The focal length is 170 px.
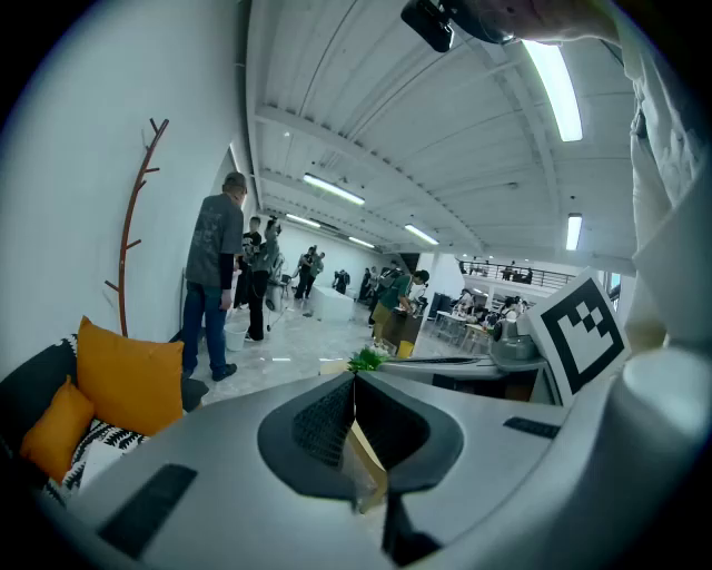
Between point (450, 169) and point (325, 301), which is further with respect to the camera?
point (325, 301)

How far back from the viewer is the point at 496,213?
7.494ft

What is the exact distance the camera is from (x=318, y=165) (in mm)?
2550

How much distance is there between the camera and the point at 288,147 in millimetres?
2151

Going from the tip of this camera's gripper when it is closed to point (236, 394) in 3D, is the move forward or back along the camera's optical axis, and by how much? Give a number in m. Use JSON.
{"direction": "forward", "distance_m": 0.895}

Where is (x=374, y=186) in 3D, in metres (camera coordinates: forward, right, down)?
(2.833, 0.343, -1.827)

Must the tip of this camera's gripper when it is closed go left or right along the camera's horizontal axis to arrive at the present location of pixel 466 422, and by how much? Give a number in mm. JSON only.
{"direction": "right", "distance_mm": 33}

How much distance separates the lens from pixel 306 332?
8.610ft

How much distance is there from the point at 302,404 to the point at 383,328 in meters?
2.851

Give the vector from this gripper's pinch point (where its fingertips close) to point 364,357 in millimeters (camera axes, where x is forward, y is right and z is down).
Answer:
(824, 42, 371)

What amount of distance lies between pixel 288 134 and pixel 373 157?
1.278 metres

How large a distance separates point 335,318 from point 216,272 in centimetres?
277.4

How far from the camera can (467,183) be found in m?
1.943

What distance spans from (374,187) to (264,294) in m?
2.615

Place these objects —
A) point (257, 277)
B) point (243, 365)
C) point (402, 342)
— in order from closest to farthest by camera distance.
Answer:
point (243, 365)
point (257, 277)
point (402, 342)

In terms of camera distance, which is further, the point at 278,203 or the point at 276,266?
the point at 278,203

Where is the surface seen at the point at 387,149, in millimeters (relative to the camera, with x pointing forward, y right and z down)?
(1862, 425, -1807)

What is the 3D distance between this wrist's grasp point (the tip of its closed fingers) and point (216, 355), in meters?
1.517

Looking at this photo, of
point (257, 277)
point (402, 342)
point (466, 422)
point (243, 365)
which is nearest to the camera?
point (466, 422)

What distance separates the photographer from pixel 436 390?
0.074 metres

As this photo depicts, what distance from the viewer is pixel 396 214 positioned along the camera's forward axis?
3.722 meters

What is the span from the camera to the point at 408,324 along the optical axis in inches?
104.71

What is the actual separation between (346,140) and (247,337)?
284.3 cm

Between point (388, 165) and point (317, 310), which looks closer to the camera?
point (388, 165)

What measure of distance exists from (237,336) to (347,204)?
11.525 ft

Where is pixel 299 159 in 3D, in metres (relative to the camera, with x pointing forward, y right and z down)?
(2.475, -0.983, -2.212)

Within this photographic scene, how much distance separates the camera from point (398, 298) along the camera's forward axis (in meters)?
2.517
